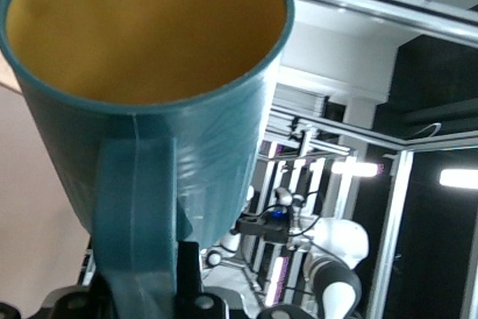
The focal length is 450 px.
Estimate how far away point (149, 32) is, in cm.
16.3
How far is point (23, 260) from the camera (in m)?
1.02
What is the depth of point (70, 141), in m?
0.11
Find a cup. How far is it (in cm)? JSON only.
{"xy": [145, 70], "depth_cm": 17.2}
